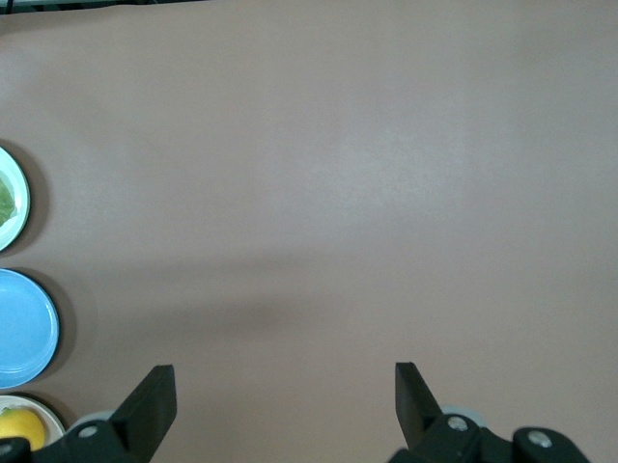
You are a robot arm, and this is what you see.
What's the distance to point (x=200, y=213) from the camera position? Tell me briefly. The distance from the camera to point (x=200, y=213) is 60.3 centimetres.
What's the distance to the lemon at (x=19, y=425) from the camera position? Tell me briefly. The distance from the camera to the lemon at (x=19, y=425) is 58.2 centimetres.
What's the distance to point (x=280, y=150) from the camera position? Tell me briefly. The distance from the camera to point (x=280, y=150) is 59.4 centimetres.
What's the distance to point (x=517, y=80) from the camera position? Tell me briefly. The distance from the camera to point (x=517, y=80) is 57.8 centimetres.
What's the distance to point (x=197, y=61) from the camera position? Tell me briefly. The distance from the camera to point (x=197, y=61) is 58.9 centimetres.
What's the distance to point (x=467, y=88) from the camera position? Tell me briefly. The distance from the camera to point (x=467, y=88) is 58.1 centimetres.
